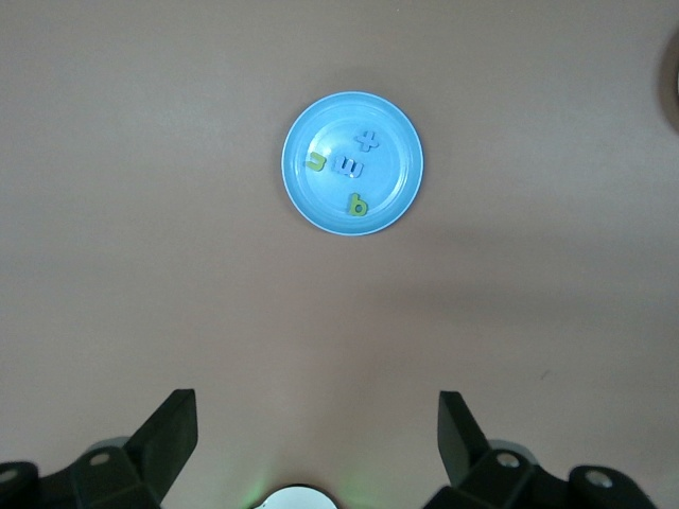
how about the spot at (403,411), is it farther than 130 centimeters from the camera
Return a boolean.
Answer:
false
